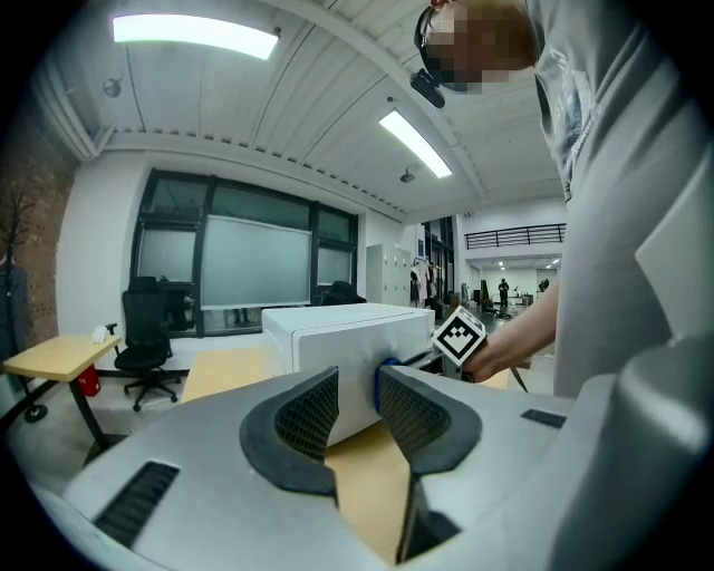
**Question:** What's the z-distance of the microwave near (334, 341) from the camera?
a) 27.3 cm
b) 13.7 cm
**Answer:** a) 27.3 cm

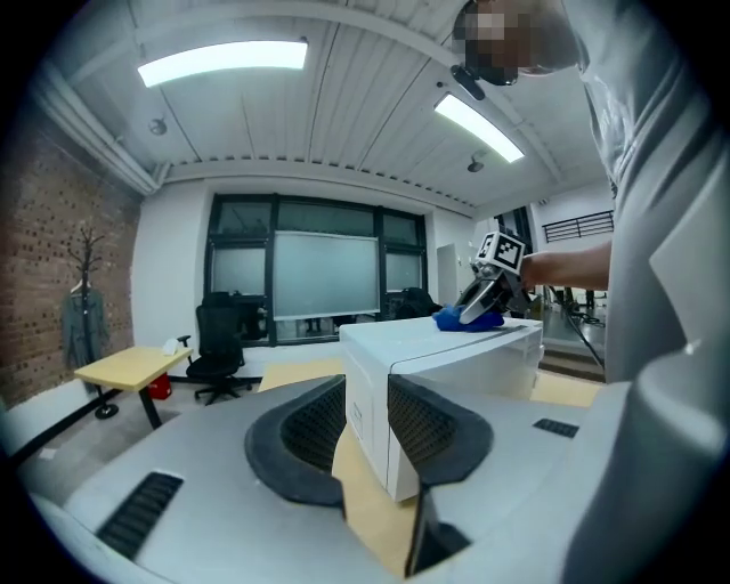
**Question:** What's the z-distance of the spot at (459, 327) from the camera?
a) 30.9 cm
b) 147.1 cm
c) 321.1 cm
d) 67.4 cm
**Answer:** a) 30.9 cm

